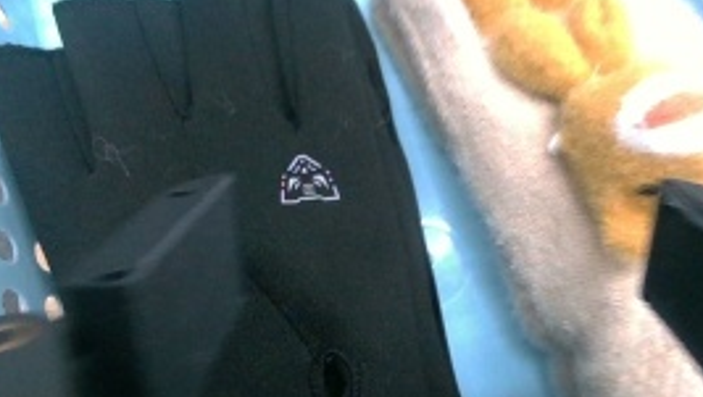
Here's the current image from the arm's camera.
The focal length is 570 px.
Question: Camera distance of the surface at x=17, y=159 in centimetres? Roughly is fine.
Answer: 16

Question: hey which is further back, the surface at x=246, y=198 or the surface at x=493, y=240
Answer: surface at x=493, y=240

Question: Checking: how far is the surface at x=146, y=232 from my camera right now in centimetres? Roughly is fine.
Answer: 8

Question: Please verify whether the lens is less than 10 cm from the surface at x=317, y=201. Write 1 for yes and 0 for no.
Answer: 0

